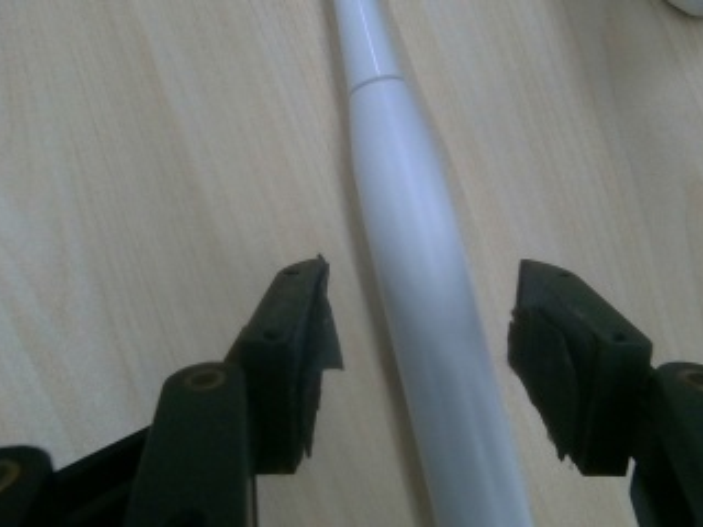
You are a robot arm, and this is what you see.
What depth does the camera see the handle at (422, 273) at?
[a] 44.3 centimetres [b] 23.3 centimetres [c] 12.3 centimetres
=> c
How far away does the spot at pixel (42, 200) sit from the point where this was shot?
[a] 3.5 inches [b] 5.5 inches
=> b
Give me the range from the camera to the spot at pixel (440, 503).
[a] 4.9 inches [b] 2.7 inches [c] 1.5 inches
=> a
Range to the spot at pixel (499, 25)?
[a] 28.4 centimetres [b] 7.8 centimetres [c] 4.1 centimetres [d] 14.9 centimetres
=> d
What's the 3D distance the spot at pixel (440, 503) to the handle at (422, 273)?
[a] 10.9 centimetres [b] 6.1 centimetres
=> b
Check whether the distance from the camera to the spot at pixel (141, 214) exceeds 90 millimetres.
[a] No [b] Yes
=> b
